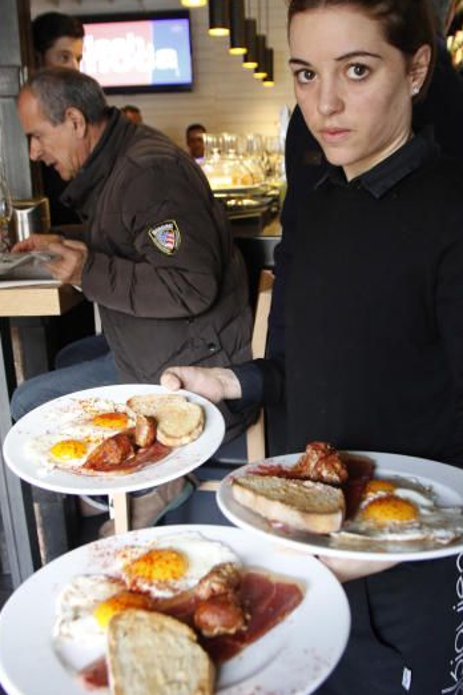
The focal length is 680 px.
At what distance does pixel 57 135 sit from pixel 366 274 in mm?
1691

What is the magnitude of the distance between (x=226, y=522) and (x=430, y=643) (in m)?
1.45

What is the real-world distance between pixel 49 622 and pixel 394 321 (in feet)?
2.36

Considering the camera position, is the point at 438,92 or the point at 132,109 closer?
the point at 438,92

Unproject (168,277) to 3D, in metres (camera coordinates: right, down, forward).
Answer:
(-0.20, -0.23, 2.21)

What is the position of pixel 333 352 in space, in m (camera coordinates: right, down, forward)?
(0.19, 0.01, 1.28)

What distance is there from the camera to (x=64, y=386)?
258cm

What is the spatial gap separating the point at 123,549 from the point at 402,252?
655 mm

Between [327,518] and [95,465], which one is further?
[95,465]

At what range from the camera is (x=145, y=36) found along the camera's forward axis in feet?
35.2

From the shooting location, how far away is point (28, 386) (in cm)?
258

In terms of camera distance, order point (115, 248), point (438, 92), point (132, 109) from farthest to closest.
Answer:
1. point (132, 109)
2. point (115, 248)
3. point (438, 92)

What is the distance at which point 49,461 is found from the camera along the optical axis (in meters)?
1.32

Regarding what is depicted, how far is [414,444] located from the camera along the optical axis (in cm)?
126

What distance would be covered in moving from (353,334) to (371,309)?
0.21 ft

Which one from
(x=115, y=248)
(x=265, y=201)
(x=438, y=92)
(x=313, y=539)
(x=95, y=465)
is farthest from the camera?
(x=265, y=201)

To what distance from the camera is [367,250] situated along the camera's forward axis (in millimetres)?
1197

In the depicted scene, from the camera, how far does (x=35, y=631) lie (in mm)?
824

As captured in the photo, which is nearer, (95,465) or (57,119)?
(95,465)

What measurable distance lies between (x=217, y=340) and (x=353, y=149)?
4.30ft

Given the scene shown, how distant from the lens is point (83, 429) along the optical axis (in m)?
1.44

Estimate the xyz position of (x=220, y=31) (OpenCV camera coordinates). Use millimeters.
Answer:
(-104, -2967, 6353)

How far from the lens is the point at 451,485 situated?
40.0 inches
